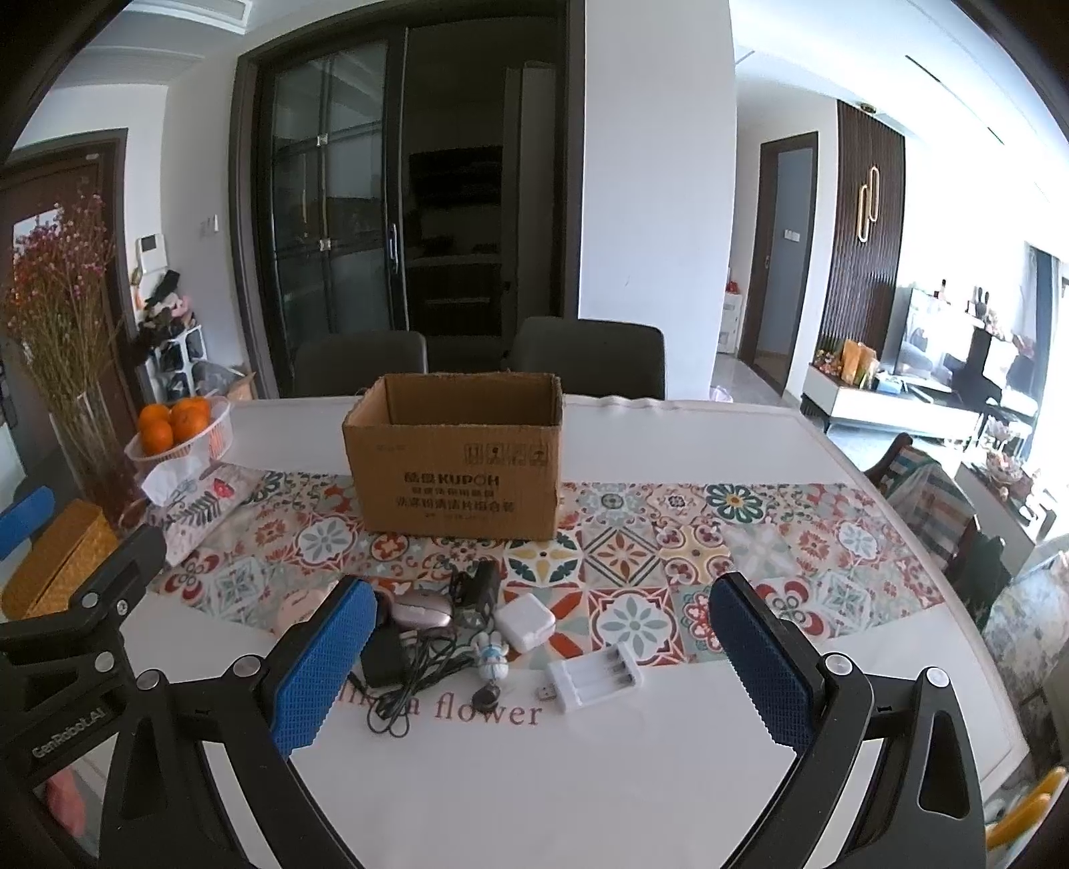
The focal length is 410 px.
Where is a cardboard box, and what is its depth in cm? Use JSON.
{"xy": [447, 454], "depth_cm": 40.1}
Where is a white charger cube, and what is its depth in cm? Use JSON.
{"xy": [525, 623], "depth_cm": 34.4}
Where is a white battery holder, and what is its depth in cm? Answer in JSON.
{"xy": [602, 674], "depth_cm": 32.2}
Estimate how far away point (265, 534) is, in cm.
45.5
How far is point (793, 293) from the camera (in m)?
2.855
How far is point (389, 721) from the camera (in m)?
0.277
